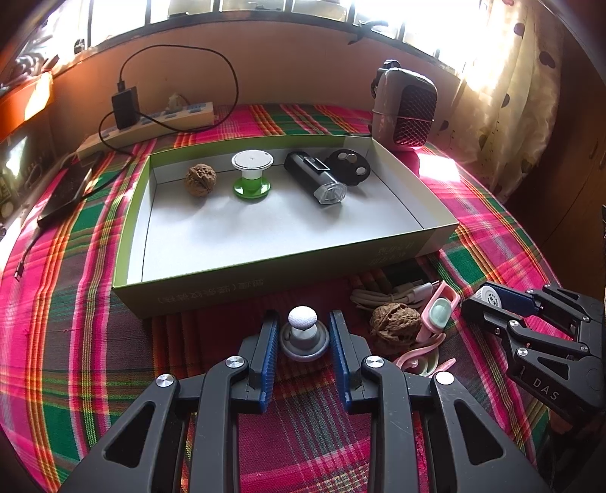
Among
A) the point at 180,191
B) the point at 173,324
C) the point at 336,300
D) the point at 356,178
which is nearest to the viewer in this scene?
the point at 173,324

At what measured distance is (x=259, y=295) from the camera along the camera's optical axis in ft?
0.442

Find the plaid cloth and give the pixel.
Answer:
(76, 303)

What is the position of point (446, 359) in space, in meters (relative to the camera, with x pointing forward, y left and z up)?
(0.123, -0.095, -0.067)

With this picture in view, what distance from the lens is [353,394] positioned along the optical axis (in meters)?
0.067

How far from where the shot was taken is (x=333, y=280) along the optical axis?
15.1cm

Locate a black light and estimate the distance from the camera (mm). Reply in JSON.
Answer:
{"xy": [316, 182], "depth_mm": 187}

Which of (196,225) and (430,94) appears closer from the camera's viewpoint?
(196,225)

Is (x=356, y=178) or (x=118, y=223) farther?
(x=356, y=178)

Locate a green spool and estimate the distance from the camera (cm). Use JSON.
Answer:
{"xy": [252, 175], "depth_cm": 17.6}

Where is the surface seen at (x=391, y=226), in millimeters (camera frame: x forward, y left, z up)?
(194, -78, 27)

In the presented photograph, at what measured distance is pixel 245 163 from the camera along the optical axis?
168 mm

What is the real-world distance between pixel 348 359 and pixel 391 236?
0.267 ft

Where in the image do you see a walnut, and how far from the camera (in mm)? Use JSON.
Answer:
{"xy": [395, 323], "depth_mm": 109}

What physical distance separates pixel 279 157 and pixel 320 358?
0.189 meters

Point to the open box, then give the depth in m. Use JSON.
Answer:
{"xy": [265, 281], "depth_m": 0.124}

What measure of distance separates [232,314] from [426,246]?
0.148 metres

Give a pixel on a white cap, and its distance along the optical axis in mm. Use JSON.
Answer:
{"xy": [487, 298], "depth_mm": 134}

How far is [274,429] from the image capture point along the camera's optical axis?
91 mm

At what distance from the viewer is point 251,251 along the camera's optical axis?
0.512ft

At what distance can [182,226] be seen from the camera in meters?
0.162

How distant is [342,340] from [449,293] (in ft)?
0.305

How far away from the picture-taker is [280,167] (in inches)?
8.91
